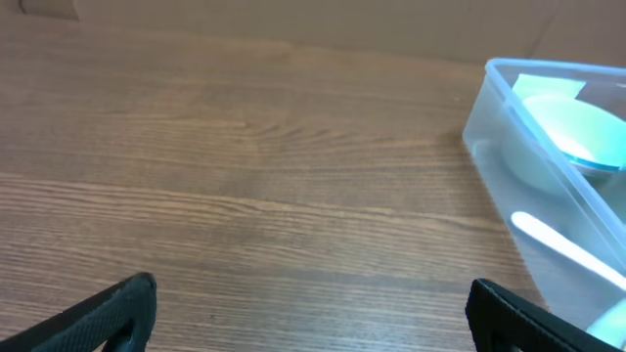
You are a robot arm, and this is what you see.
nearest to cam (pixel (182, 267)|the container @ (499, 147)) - pixel (182, 267)
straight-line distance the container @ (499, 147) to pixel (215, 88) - 362mm
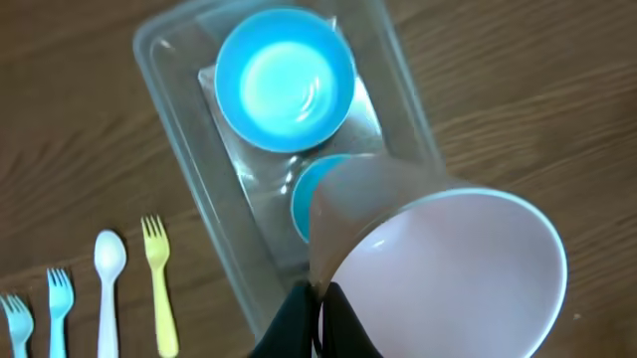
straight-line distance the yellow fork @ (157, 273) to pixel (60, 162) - 157mm
